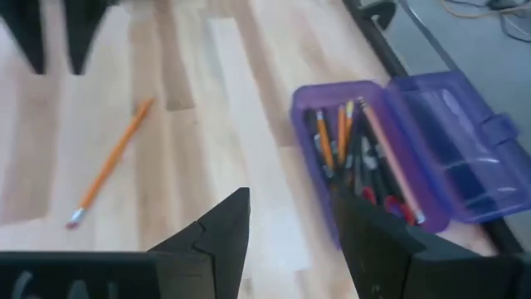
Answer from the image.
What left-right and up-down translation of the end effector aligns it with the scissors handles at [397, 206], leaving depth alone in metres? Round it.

0.15 m to the right, 0.12 m down

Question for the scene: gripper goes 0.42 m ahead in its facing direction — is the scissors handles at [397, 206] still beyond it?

No

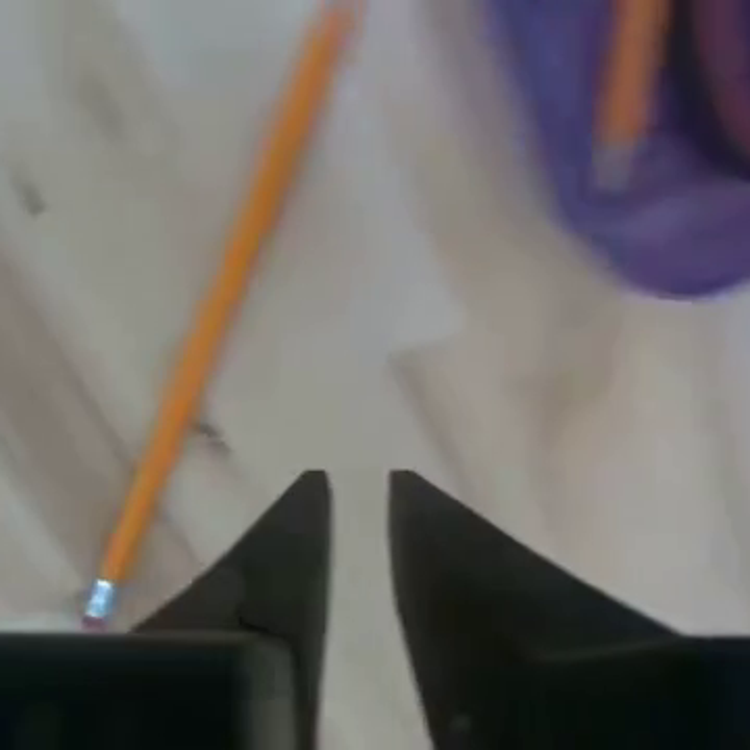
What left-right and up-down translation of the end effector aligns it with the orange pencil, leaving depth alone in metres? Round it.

0.06 m to the right, 0.07 m up

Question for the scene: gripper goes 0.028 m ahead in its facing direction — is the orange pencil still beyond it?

Yes

